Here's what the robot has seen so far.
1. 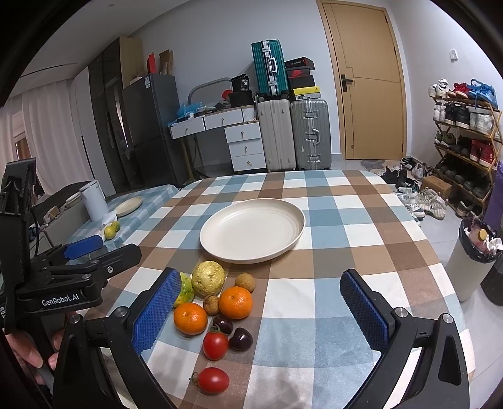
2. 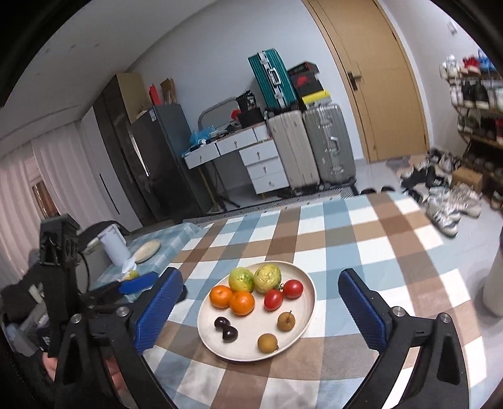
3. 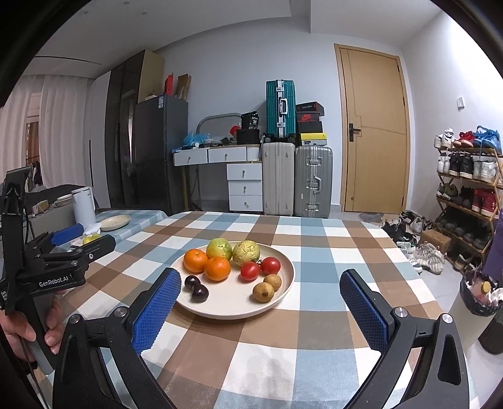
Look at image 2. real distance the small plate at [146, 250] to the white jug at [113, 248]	29cm
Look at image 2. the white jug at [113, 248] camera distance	94cm
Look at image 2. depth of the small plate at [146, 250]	94cm
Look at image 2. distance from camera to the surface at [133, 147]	217cm
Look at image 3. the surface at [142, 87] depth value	185cm
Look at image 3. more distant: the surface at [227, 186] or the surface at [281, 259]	The surface at [227, 186]
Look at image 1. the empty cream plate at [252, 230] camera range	39cm
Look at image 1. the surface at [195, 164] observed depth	252cm
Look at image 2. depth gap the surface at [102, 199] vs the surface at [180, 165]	64cm
